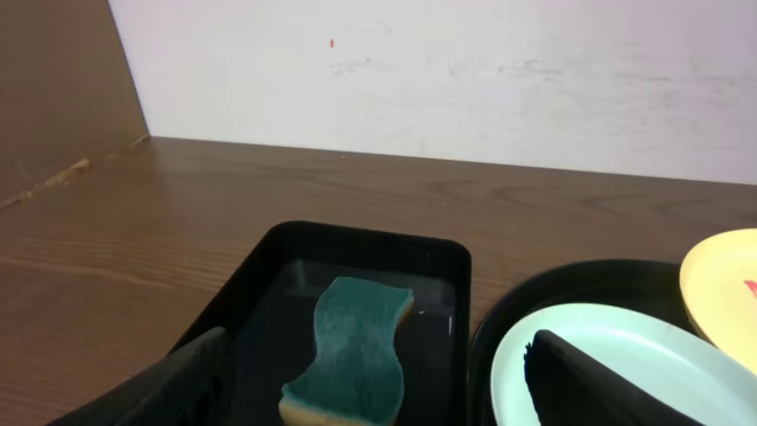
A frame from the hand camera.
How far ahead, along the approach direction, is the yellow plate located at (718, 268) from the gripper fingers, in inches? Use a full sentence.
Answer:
To be level with the yellow plate located at (718, 268), the gripper must still advance 8 in.
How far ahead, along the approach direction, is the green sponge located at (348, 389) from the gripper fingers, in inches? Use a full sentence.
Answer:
To be level with the green sponge located at (348, 389), the gripper must still advance 4 in.
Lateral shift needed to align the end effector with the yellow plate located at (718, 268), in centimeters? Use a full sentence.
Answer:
Seen from the wrist camera, the yellow plate located at (718, 268) is offset from the fingertips by 29 cm to the right.
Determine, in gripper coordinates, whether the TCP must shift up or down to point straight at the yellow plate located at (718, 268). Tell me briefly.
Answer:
Move down.
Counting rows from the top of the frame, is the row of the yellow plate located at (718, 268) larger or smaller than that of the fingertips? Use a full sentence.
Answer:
The row number is smaller for the yellow plate located at (718, 268).
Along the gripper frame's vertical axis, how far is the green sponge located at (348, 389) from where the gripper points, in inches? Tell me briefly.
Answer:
It's 5 in down in the gripper's frame.
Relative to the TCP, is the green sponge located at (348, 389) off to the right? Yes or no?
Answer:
No
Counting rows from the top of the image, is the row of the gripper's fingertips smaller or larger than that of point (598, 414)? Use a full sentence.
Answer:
The row number is smaller for the gripper's fingertips.
